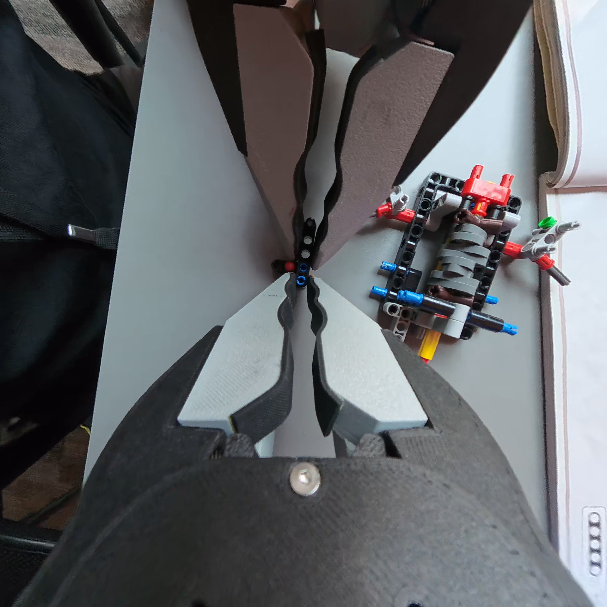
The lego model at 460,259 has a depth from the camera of 129 mm.
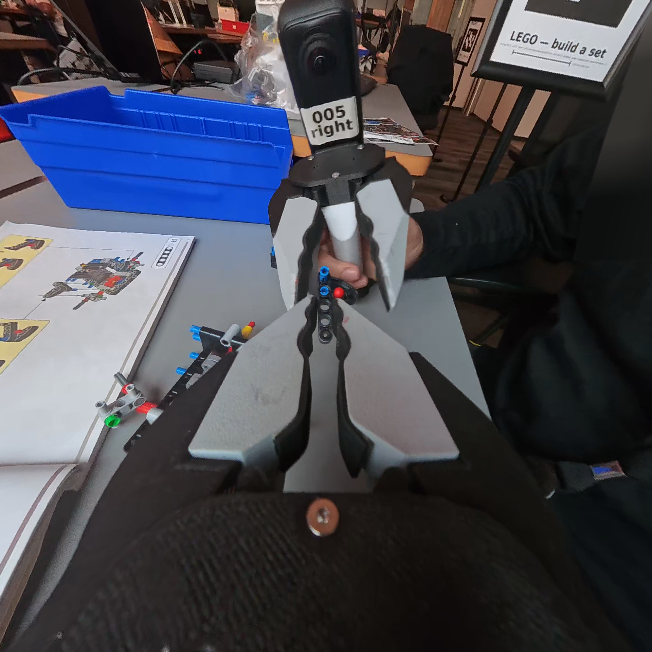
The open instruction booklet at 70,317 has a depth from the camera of 226 mm.
